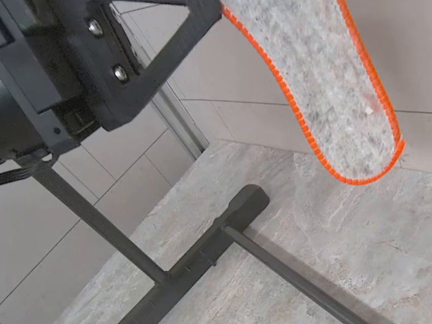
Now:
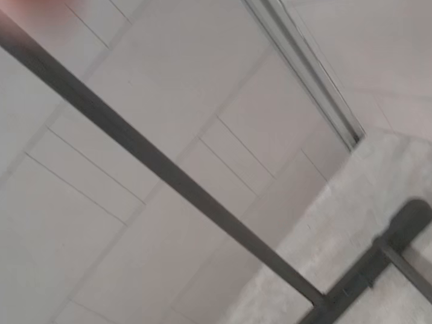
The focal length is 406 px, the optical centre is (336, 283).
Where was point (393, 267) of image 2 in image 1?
[233, 244]
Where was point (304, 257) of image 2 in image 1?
[149, 250]
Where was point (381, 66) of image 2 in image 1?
[216, 72]
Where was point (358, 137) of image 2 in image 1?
[203, 147]
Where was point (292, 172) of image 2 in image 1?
[136, 176]
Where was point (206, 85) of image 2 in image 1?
hidden
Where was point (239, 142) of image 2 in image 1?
hidden
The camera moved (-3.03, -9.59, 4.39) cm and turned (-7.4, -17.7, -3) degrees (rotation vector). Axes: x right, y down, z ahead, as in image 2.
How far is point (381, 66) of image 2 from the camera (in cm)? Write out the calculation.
Same point in image 1: (216, 72)
Lens distortion: small, but non-square pixels can throw off triangulation
Depth by eye ≈ 48.0 cm
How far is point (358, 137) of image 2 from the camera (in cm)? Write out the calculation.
Same point in image 1: (203, 147)
Lens distortion: small, but non-square pixels can throw off triangulation
Depth by eye ≈ 66.6 cm
